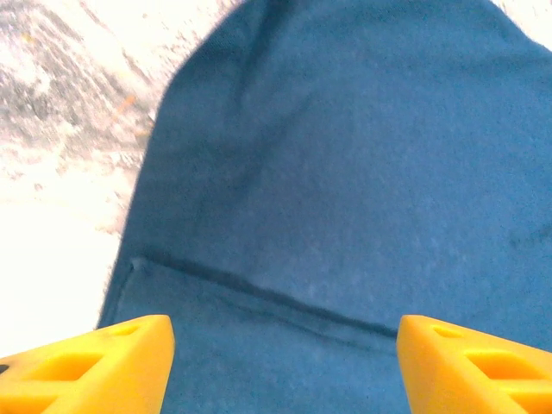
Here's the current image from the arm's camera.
- Depth difference? the point at x=354, y=246 vs. the point at x=27, y=114.
(a) 0.078 m
(b) 0.040 m
(c) 0.021 m
(d) 0.011 m
- (b) 0.040 m
- I'm trying to tell which is farther from the camera, the point at x=496, y=118 or the point at x=203, y=76.
(a) the point at x=496, y=118
(b) the point at x=203, y=76
- (a) the point at x=496, y=118
- What is the distance between the camera and the point at x=385, y=373?
(a) 0.262 m
(b) 0.169 m
- (b) 0.169 m
- Measure the straight-line distance from the point at x=354, y=246 to the point at x=203, y=76.
(a) 0.498 m
(b) 0.176 m
(c) 0.296 m
(d) 0.105 m
- (d) 0.105 m
